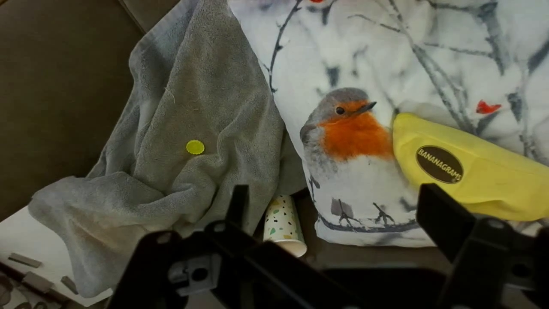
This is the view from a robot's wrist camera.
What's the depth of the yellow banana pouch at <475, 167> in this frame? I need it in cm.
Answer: 30.9 centimetres
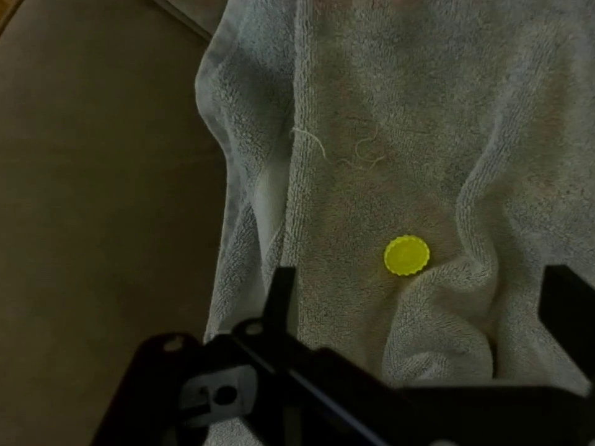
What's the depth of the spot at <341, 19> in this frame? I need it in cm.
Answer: 26.7 centimetres
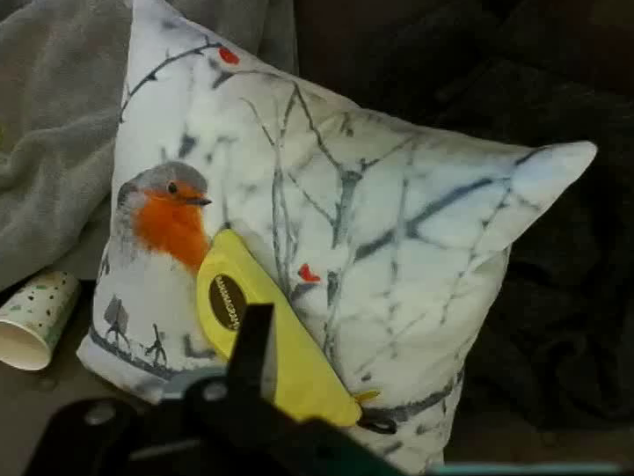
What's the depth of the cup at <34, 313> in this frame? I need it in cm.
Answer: 76.5 centimetres
